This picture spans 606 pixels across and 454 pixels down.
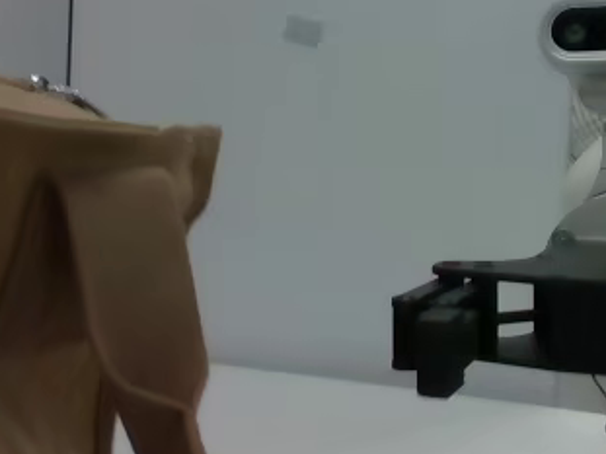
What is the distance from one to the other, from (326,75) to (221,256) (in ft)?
0.59

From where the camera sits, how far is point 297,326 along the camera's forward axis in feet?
3.30

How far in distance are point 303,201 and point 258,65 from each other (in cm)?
12.0

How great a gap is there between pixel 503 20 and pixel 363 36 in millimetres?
113

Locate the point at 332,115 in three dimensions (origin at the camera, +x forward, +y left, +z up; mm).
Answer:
(972, -24, 92)

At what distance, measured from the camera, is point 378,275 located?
982mm

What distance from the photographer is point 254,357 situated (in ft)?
3.34

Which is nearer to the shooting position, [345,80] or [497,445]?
[497,445]

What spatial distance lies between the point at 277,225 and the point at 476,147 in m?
0.18

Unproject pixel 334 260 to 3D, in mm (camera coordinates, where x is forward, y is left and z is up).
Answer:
(990, -26, -28)

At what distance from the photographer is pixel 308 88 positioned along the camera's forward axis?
3.192ft

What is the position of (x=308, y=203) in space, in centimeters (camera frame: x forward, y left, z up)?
(98.8, -0.5, 1.9)

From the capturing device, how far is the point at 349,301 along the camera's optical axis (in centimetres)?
99.2

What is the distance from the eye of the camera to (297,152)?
984 millimetres

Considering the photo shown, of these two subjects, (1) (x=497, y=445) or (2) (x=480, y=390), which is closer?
(1) (x=497, y=445)

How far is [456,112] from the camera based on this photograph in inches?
37.30

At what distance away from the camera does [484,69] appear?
0.94 metres

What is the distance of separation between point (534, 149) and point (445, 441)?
25.0 centimetres

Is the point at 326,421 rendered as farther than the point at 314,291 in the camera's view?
No

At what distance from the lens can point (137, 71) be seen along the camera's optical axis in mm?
999

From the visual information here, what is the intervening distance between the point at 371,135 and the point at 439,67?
0.08 meters
